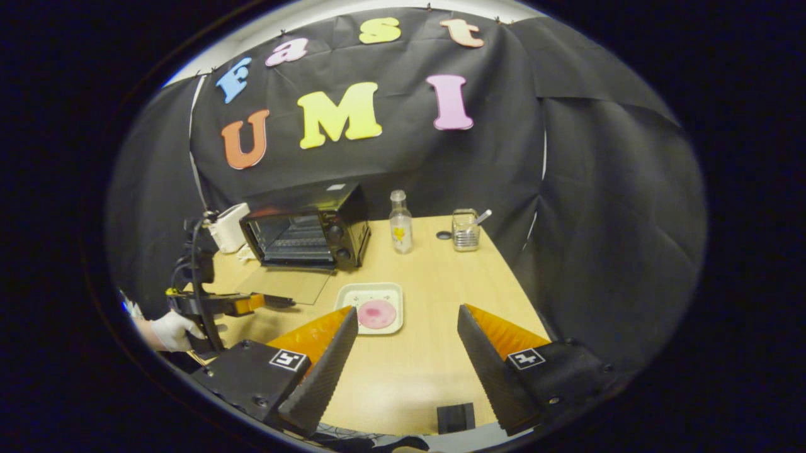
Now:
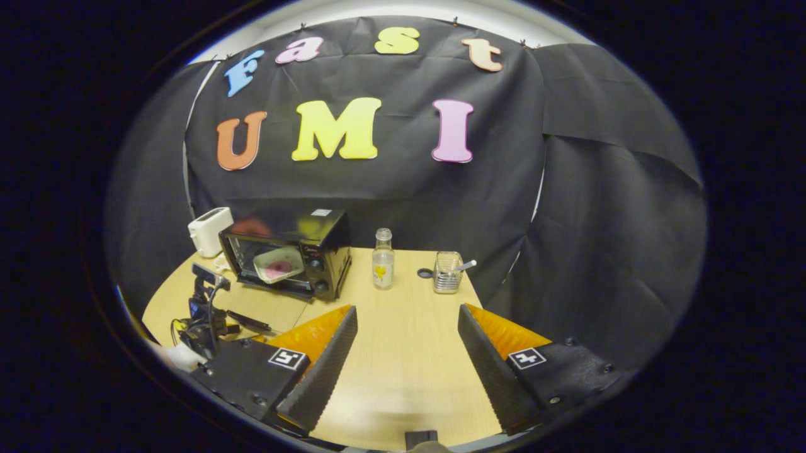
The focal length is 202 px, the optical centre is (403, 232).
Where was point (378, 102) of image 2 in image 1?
[374, 85]
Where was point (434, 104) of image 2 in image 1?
[428, 80]
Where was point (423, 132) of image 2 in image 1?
[422, 106]
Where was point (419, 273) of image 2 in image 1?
[438, 235]
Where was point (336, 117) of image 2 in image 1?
[337, 103]
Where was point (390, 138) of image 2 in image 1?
[391, 115]
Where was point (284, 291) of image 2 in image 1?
[307, 267]
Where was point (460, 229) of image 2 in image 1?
[474, 194]
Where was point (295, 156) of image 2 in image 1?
[303, 144]
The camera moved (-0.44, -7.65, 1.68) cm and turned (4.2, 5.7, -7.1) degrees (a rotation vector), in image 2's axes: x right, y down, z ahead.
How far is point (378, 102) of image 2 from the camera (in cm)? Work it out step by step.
Same point in image 1: (374, 85)
Lens distortion: too large to triangulate
Depth by eye ~ 61.5 cm
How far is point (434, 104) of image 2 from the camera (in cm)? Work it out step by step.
Same point in image 1: (428, 80)
Lens distortion: too large to triangulate
Depth by eye ~ 62.0 cm
